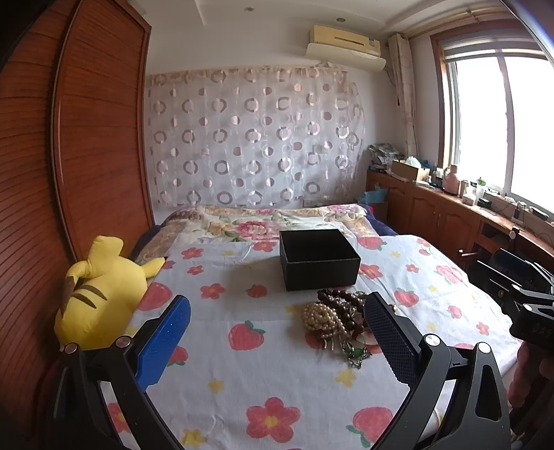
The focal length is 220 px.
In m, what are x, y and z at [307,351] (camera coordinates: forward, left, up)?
(0.237, -0.039, -0.159)

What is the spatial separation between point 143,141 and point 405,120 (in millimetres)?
2365

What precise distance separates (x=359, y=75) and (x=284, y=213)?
6.075 ft

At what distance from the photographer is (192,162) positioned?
2006mm

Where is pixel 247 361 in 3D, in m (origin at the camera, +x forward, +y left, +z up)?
(0.223, 0.036, -0.165)

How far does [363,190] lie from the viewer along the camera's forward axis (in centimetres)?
235.2

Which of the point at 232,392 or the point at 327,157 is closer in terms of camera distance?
the point at 232,392

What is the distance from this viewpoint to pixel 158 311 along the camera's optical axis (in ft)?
0.953

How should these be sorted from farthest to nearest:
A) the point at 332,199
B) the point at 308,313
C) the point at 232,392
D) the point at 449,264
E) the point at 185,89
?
1. the point at 332,199
2. the point at 185,89
3. the point at 449,264
4. the point at 308,313
5. the point at 232,392

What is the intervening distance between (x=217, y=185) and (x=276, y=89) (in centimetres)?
116.2

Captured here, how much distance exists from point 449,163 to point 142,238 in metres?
2.585

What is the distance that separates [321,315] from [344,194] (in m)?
2.226

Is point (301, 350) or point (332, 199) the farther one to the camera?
point (332, 199)

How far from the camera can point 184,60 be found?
159.7cm

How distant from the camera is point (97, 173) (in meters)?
0.664

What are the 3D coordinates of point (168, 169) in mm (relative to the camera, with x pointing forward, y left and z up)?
(1988, 1120, 584)

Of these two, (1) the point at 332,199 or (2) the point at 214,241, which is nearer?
(2) the point at 214,241

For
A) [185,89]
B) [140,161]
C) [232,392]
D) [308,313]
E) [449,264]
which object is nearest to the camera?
[232,392]

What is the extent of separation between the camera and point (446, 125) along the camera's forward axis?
1407mm

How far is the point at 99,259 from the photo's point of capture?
1.508 feet

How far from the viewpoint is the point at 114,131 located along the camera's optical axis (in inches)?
29.61

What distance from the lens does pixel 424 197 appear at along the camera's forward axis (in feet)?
4.745

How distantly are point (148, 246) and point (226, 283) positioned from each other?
81.0 cm
